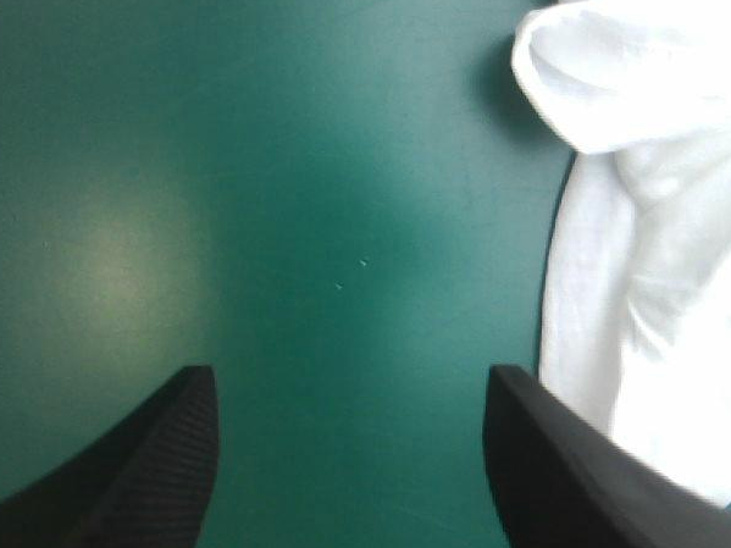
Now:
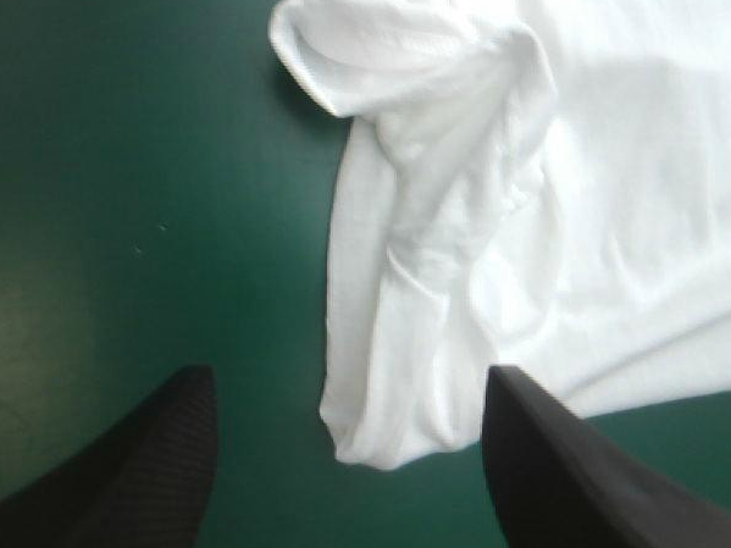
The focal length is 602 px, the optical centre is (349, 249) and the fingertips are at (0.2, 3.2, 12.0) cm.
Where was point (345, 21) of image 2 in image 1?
[605, 39]
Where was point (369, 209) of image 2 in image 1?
[600, 249]
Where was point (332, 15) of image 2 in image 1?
[589, 32]
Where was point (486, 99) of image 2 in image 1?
out of view
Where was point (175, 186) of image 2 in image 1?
[375, 217]
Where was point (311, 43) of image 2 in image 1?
[549, 59]
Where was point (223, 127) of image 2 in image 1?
[430, 150]
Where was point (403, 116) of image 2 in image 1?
[657, 146]
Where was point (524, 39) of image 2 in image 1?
out of view
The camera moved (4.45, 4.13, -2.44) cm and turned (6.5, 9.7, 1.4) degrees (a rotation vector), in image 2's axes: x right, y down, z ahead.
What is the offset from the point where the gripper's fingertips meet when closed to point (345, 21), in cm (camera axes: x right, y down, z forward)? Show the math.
In image 1: (605, 39)
Lens distortion: small
Without the rotation = (605, 39) rotated by (-6.5, -9.7, -1.4) degrees = (482, 118)
Parallax in x = 482 − 345 = 137 px
Pixels from centre = 482 − 349 = 133 px
Depth = (focal length × move right − pixels from centre × move ahead) ÷ parallax = (602 × 4.45 − 133 × (-2.44)) ÷ 137 = (2678.9 − (-324.52)) ÷ 137 = 3003.42 ÷ 137 = 21.9 cm
Right of the camera = (x − centre x) × depth ÷ focal length = (345 − 349) × 21.9 ÷ 602 = -0.1 cm
Down from the camera = (y − centre y) × depth ÷ focal length = (21 − 249) × 21.9 ÷ 602 = -8.3 cm
Offset = (right, down, depth) − fingertips = (-0.1, -8.3, 21.9) − (0.2, 3.2, 12.0) = (-0.3, -11.5, 9.9) cm
If I closed now, would that point be between the fingertips? no
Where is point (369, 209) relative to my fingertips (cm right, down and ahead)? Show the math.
In image 1: (600, 249)
Lens distortion: small
Without the rotation = (600, 249) rotated by (-6.5, -9.7, -1.4) degrees = (489, 311)
Parallax in x = 489 − 369 = 120 px
Pixels from centre = 489 − 349 = 140 px
Depth = (focal length × move right − pixels from centre × move ahead) ÷ parallax = (602 × 4.45 − 140 × (-2.44)) ÷ 120 = (2678.9 − (-341.6)) ÷ 120 = 3020.5 ÷ 120 = 25.2 cm
Right of the camera = (x − centre x) × depth ÷ focal length = (369 − 349) × 25.2 ÷ 602 = 0.8 cm
Down from the camera = (y − centre y) × depth ÷ focal length = (209 − 249) × 25.2 ÷ 602 = -1.7 cm
Offset = (right, down, depth) − fingertips = (0.8, -1.7, 25.2) − (0.2, 3.2, 12.0) = (0.6, -4.9, 13.2) cm
If I closed now, would that point be between the fingertips? no
